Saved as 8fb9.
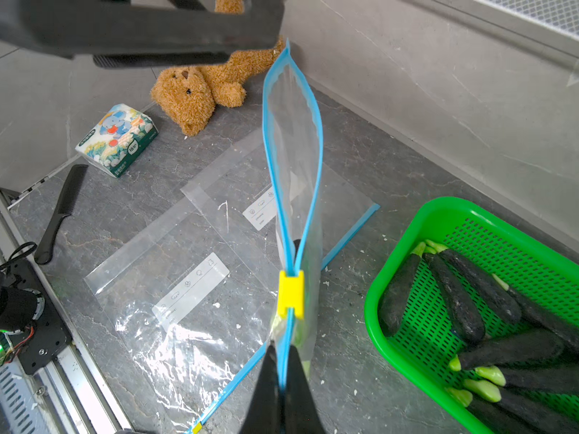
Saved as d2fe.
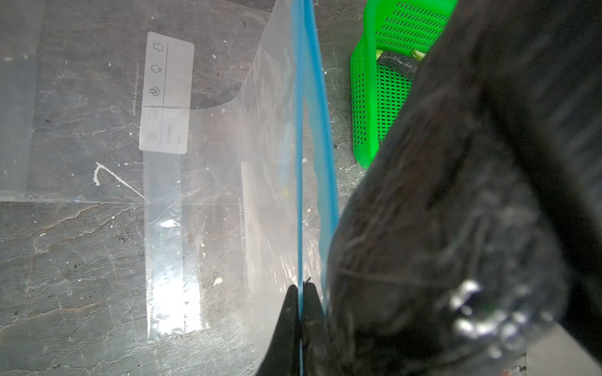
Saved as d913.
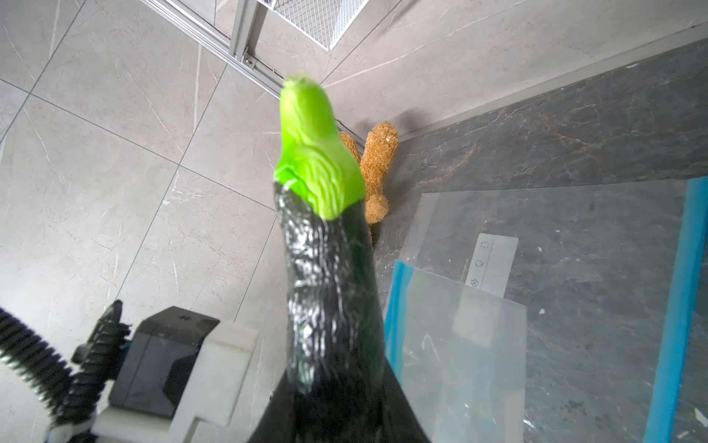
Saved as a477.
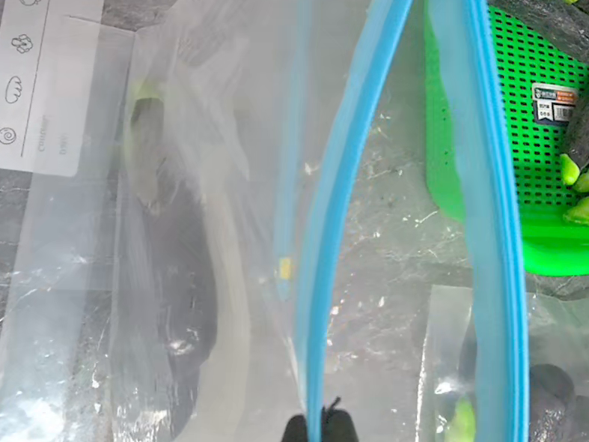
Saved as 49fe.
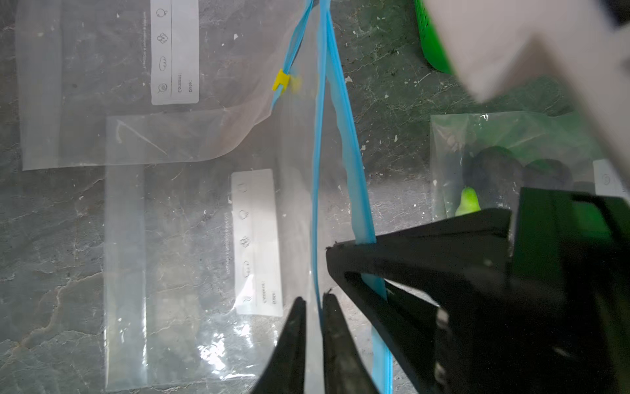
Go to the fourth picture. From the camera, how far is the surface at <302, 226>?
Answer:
About 0.074 metres.
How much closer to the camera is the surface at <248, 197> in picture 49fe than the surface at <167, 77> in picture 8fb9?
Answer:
0.287 metres.
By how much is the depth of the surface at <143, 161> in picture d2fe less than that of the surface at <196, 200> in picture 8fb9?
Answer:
0.242 metres.
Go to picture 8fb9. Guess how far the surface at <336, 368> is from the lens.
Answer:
About 0.383 metres.
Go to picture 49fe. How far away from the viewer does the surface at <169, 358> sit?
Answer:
About 0.227 metres.
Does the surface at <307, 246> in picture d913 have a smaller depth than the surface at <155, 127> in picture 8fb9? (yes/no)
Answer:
Yes.
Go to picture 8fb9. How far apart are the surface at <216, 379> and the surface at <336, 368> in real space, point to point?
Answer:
About 0.188 metres.
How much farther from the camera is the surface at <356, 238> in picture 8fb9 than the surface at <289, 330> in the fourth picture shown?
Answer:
0.399 metres.
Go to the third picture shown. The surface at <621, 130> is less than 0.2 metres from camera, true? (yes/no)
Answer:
No.
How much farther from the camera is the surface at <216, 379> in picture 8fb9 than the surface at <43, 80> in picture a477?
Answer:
0.074 metres.
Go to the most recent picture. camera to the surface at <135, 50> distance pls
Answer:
About 0.244 metres.
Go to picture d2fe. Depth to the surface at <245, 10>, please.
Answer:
About 0.302 metres.
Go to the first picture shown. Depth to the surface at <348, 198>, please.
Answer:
About 0.505 metres.
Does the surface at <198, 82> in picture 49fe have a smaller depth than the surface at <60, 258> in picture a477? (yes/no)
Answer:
Yes.
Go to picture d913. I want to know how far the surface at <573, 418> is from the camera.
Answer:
About 0.230 metres.
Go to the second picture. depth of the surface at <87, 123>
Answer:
About 0.244 metres.
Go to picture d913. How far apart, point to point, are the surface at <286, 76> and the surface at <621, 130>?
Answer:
About 0.631 metres.
